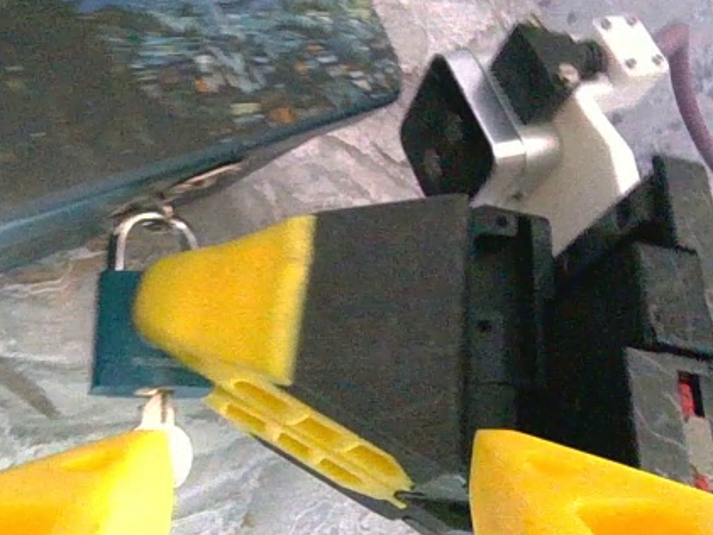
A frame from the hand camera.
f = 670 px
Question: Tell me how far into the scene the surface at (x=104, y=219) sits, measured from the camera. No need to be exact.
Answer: 133 millimetres

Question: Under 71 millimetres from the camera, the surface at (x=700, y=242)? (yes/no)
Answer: no

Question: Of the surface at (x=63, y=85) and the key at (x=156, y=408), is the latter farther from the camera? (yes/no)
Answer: yes

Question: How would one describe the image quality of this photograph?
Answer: The image is grainy and somewhat blurry.

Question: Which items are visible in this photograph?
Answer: The photograph shows a padlock with a key in it, black and yellow robotic gripper parts, a white and silver mechanical component, and a dark panel on a grey stone-like surface.

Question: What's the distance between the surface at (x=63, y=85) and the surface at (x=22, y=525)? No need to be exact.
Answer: 66 millimetres

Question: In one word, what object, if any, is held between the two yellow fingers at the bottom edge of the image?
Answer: Nothing

